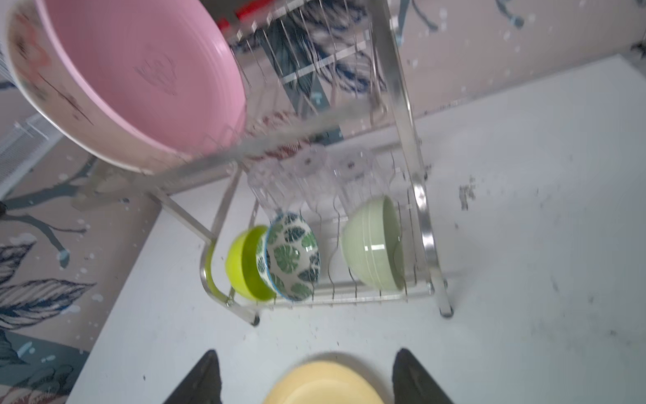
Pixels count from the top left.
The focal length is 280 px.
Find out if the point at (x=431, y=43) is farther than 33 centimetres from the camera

Yes

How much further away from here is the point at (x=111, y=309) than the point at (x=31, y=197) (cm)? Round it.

11

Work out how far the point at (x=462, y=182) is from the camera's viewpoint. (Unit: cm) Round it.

48

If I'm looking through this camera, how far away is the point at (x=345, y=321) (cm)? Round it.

42

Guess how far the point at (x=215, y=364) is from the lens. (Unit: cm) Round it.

9

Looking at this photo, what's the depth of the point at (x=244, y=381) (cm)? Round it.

43

